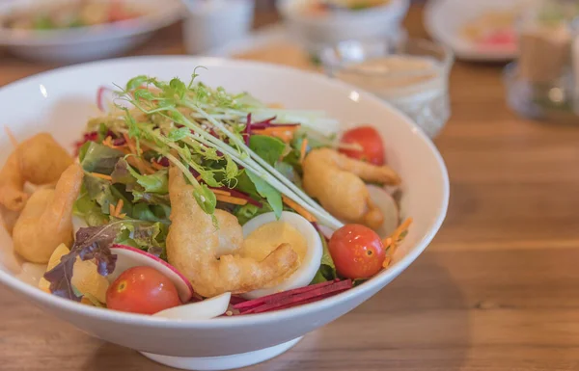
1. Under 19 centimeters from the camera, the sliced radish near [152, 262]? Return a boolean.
False
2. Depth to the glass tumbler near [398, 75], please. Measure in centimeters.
Approx. 49.7 centimeters
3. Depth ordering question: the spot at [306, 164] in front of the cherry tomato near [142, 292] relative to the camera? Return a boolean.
False
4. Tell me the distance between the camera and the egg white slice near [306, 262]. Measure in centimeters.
Approx. 35.2 centimeters
